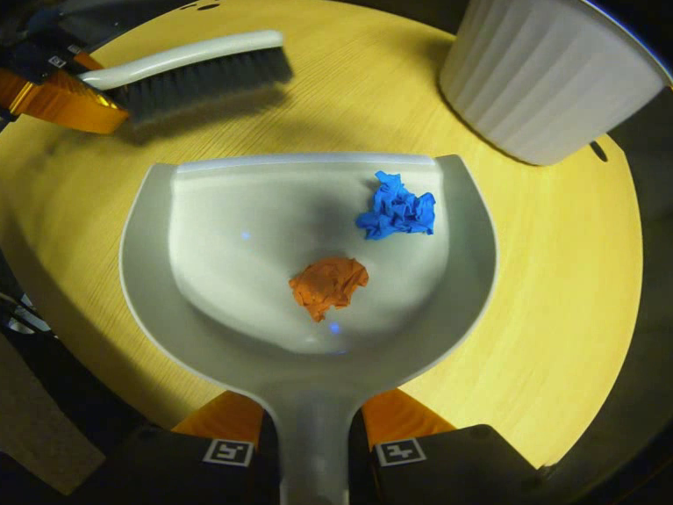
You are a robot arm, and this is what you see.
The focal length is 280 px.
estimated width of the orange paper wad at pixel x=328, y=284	0.05 meters.
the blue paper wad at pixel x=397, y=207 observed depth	0.17 meters.
